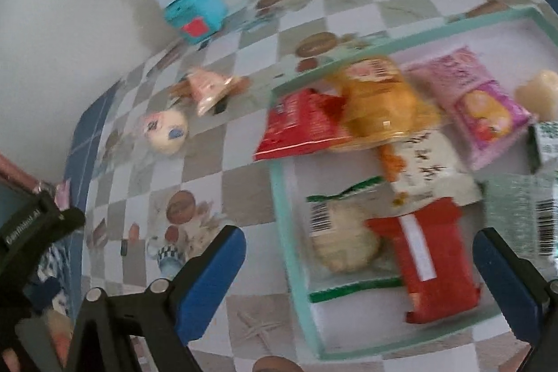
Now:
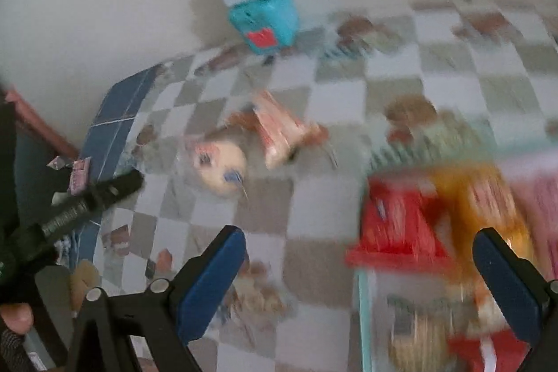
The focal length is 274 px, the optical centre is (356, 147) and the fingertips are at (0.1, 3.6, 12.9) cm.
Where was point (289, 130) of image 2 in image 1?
[216, 83]
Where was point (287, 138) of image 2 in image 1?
[214, 89]
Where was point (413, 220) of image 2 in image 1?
[305, 109]
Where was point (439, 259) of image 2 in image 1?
[332, 134]
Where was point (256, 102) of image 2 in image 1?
[191, 71]
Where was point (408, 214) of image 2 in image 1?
[301, 104]
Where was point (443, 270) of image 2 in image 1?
[341, 145]
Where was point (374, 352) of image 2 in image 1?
[305, 257]
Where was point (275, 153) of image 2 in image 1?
[204, 102]
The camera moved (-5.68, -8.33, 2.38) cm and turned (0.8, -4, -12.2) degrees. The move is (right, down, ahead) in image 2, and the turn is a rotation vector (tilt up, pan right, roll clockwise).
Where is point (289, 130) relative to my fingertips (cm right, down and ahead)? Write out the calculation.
Same point in image 1: (216, 83)
Lens distortion: too large to triangulate
Estimated depth ≈ 26.6 cm
Right of the camera ≈ -6.7 cm
Down from the camera ≈ -1.7 cm
Offset = (right, down, depth) − fingertips = (-6.7, -1.7, 26.6) − (0.1, 3.6, 12.9) = (-6.8, -5.3, 13.7) cm
If I closed now, would that point be between the fingertips? no
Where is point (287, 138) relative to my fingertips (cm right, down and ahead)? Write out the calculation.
Same point in image 1: (214, 89)
Lens distortion: too large to triangulate
Estimated depth ≈ 26.3 cm
Right of the camera ≈ -6.8 cm
Down from the camera ≈ -0.9 cm
Offset = (right, down, depth) − fingertips = (-6.8, -0.9, 26.3) − (0.1, 3.6, 12.9) = (-6.9, -4.5, 13.4) cm
If I closed now, would that point be between the fingertips? no
